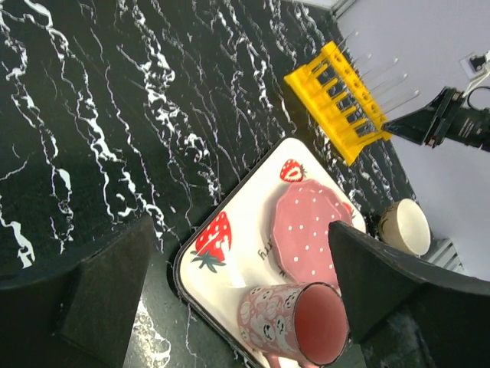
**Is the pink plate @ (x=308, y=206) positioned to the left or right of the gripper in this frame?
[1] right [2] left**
[1]

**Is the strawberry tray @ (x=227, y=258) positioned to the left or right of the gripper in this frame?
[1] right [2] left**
[2]

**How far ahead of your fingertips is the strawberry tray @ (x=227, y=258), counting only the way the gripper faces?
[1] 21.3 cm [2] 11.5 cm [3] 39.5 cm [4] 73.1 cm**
[2]

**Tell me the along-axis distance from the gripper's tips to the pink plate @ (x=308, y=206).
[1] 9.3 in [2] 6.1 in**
[1]

